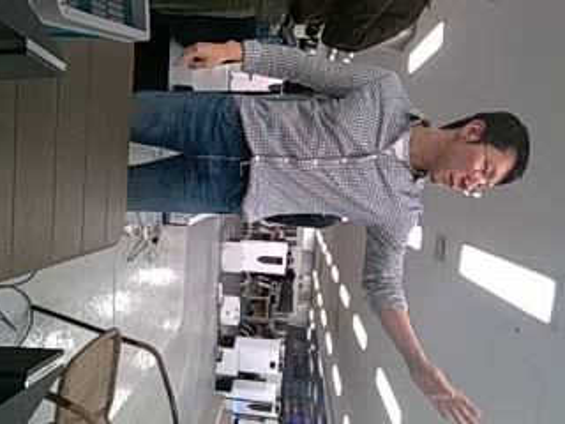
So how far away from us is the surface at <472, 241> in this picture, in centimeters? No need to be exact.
335

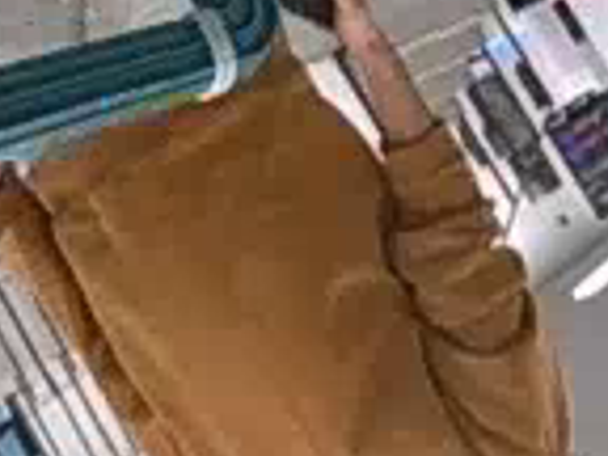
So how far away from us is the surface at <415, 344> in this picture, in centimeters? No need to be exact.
97

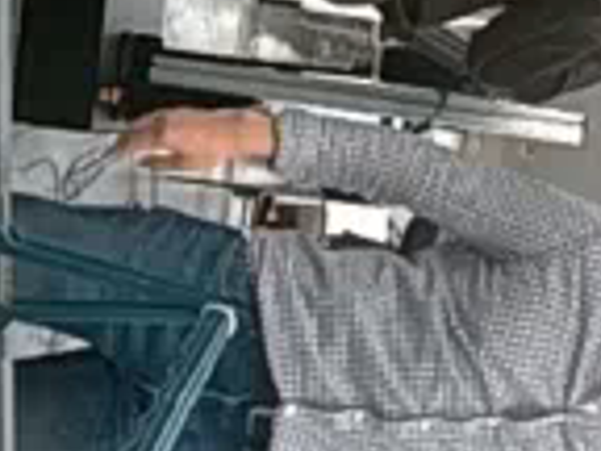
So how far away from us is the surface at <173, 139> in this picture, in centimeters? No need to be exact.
110

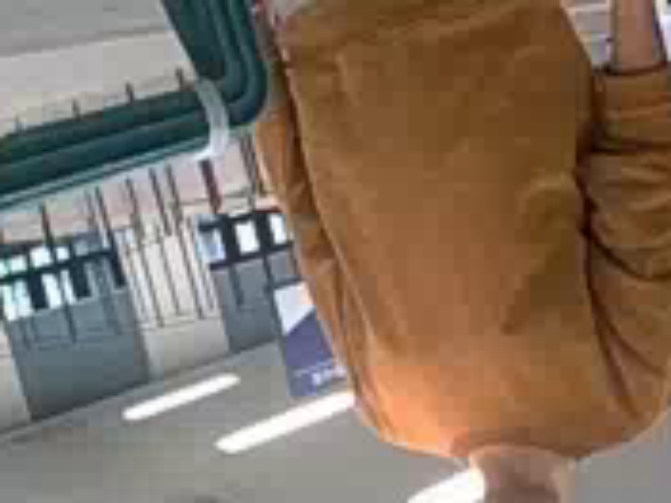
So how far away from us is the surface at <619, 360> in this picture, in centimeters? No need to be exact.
104

